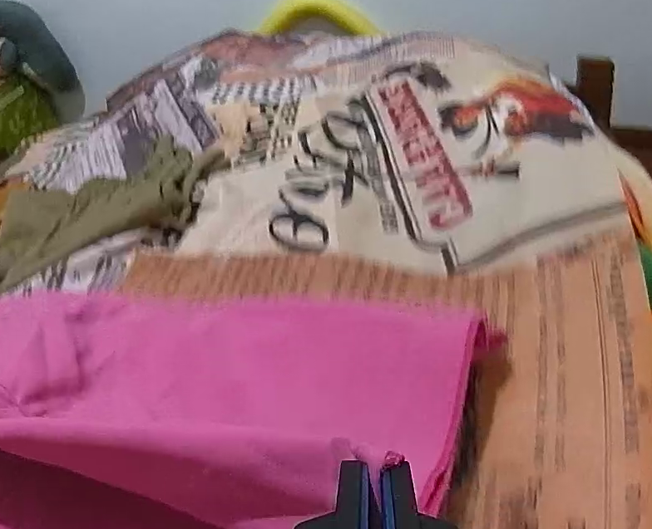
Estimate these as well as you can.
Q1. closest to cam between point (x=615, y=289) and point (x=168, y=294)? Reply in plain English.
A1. Point (x=615, y=289) is closest.

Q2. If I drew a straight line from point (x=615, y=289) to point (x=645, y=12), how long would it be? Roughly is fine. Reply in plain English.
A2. Approximately 1417 mm.

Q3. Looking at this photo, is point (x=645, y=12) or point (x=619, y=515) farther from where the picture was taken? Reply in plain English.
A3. Point (x=645, y=12) is further.

